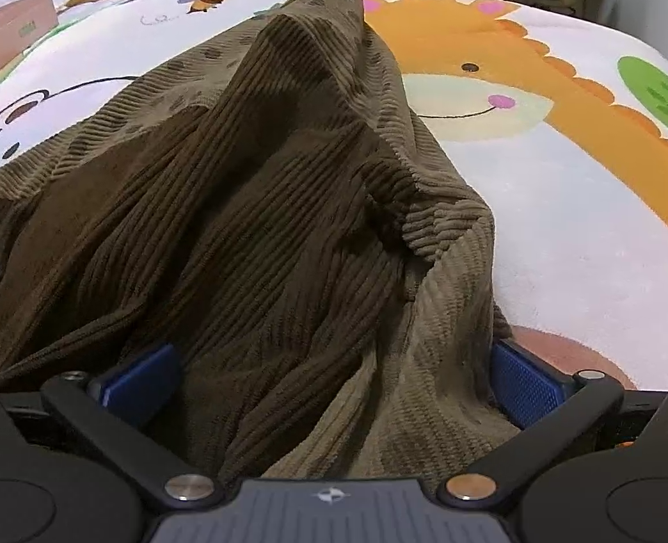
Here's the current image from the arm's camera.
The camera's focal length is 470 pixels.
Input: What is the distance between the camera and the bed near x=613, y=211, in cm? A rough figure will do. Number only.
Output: 20
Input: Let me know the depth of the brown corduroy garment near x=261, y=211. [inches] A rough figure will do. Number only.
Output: 6
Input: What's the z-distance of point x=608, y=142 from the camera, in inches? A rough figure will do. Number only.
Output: 9
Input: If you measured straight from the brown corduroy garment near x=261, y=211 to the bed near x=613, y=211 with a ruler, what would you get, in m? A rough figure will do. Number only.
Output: 0.17
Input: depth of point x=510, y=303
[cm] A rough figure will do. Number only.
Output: 17
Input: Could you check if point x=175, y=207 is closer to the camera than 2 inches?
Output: No.
